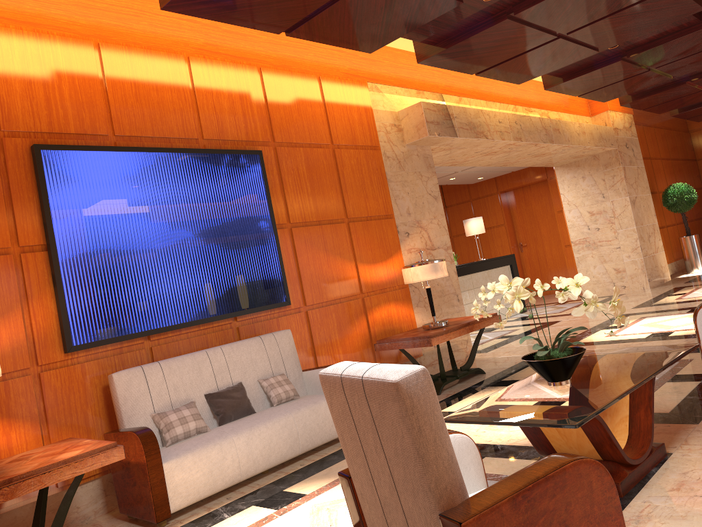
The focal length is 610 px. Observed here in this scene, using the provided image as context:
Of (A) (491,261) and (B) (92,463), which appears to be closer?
(B) (92,463)

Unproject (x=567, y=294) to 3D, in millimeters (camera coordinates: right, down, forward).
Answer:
(1086, 275, 3051)

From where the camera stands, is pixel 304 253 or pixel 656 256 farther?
pixel 656 256

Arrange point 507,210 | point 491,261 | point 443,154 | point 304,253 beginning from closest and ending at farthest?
point 304,253
point 443,154
point 491,261
point 507,210

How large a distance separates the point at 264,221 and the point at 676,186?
10.8 meters

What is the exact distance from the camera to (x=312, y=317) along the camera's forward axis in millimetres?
5765

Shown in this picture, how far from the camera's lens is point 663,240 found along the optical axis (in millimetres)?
13564

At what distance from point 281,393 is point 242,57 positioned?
3.15m

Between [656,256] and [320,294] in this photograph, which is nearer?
[320,294]

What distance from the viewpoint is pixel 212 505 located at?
3.89 metres

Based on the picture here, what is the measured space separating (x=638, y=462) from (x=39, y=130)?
427 cm

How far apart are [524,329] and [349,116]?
15.4 ft

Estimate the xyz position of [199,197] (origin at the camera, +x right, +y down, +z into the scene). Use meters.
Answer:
(-1.26, -0.35, 5.06)

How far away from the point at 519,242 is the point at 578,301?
347cm

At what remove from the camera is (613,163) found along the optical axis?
11.7 metres

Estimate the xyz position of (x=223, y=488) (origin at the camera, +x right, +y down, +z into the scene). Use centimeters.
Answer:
(-84, 163, 397)

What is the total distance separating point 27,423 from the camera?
12.7ft

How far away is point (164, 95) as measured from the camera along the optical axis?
5.07 metres

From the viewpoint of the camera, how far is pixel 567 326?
8.66 metres

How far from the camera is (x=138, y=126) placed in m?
4.85

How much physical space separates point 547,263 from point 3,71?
12710mm

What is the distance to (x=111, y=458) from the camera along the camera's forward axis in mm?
3358

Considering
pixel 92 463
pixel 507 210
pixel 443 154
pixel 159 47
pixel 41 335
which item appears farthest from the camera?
pixel 507 210
